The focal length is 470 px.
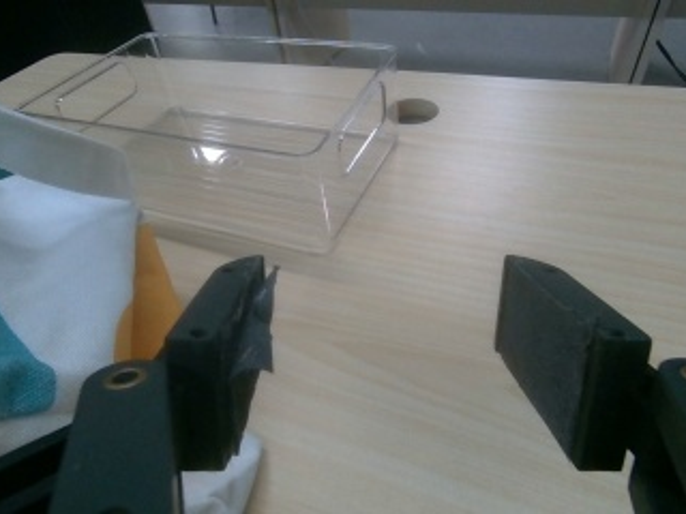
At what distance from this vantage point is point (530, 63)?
5.966 feet

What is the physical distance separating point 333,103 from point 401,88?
0.073 meters

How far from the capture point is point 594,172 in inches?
13.63

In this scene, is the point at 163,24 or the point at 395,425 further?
the point at 163,24

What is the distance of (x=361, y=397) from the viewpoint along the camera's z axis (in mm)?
240

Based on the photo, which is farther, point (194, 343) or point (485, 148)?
point (485, 148)

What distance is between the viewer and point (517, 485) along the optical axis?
0.203m

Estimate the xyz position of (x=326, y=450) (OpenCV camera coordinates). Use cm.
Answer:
(-0.8, 9.3, 22.3)

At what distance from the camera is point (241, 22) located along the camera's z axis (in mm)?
2400

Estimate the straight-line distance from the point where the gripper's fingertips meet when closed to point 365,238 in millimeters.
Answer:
211

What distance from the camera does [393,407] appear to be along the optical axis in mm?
234

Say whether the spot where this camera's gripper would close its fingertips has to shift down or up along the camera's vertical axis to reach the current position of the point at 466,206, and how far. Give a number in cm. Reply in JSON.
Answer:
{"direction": "up", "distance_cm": 4.3}

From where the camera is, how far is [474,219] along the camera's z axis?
1.064 ft

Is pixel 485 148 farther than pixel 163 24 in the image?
No

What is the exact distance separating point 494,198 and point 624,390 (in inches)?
11.16

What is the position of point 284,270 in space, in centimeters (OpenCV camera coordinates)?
(-3.9, 0.9, 30.9)

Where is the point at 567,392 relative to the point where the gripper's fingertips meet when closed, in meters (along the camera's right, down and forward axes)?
(0.028, 0.015, -0.037)

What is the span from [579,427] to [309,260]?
249mm

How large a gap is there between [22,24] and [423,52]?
4.688 ft

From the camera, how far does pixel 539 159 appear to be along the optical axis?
1.195 feet

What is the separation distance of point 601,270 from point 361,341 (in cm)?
15.2

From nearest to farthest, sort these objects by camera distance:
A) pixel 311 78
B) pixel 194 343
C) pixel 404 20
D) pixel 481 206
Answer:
pixel 194 343 → pixel 481 206 → pixel 311 78 → pixel 404 20

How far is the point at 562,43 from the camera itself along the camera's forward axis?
1.899 meters

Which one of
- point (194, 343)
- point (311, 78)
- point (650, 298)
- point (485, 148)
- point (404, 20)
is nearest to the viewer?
point (194, 343)

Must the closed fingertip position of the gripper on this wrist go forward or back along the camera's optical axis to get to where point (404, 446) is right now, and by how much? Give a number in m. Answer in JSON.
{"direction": "forward", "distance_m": 0.108}

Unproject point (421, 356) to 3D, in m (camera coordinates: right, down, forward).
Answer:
(0.042, 0.054, 0.253)
